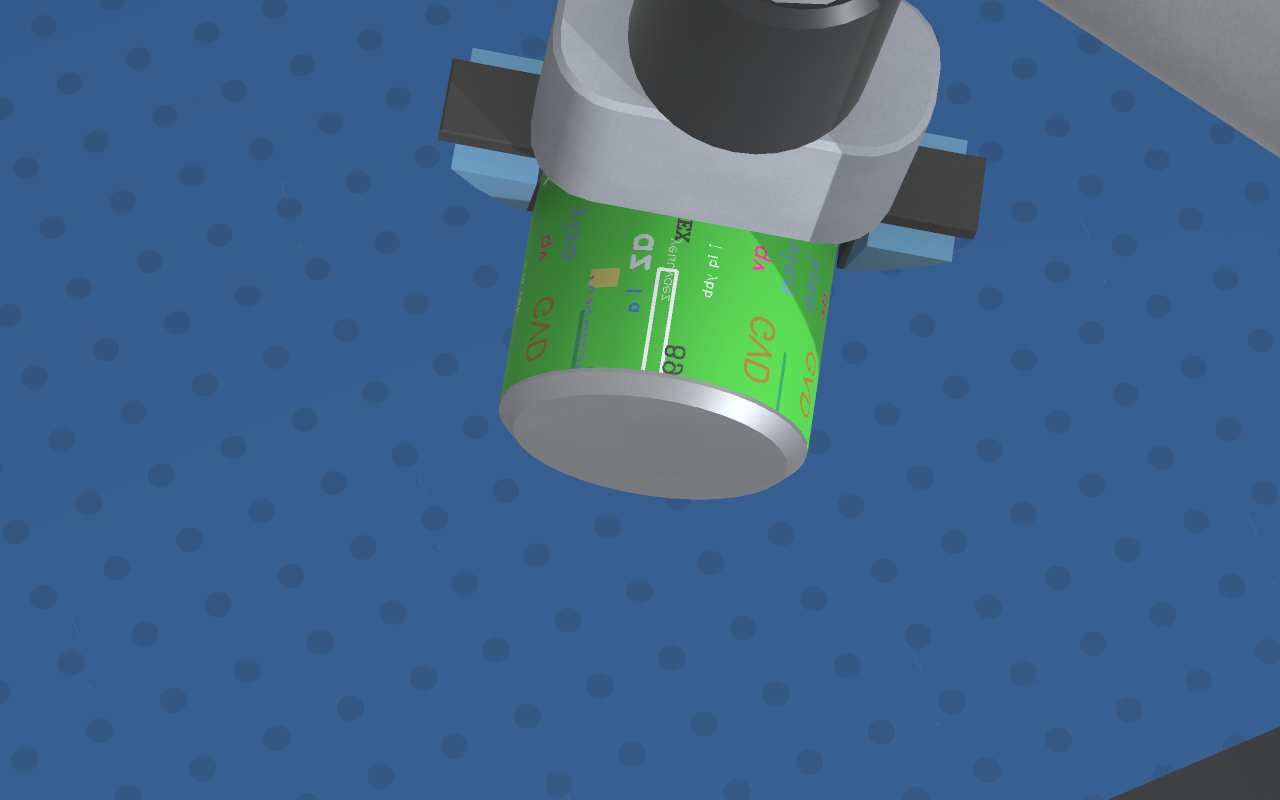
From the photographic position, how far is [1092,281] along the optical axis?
2.14 m

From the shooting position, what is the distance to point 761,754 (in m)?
2.02

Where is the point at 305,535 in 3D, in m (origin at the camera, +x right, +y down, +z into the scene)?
(-0.164, 0.066, 2.072)

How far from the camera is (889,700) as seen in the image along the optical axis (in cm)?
203.7

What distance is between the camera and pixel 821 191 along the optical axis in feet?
3.07

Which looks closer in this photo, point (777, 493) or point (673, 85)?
point (673, 85)

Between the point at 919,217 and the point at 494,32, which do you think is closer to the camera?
the point at 919,217

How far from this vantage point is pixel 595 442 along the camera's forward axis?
3.293 feet

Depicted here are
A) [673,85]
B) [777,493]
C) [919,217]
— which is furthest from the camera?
[777,493]

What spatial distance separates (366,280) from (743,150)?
124.0 cm

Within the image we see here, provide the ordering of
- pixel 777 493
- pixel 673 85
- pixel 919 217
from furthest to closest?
pixel 777 493 > pixel 919 217 > pixel 673 85

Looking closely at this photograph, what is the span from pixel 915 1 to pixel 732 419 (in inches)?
49.66

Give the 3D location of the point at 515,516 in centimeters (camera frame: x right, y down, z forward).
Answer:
(-6.1, 5.7, 207.8)

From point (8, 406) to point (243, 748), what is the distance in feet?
0.72

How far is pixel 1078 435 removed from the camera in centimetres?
210.2

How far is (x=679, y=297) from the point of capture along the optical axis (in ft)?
3.20

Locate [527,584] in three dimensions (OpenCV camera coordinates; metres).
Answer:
(-0.055, 0.090, 2.062)

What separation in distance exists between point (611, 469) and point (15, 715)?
1.06 meters

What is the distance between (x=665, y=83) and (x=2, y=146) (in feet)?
4.32

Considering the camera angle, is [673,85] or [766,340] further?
[766,340]

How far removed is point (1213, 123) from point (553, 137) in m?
1.28

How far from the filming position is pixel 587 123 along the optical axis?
36.31 inches

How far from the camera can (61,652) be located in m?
2.04
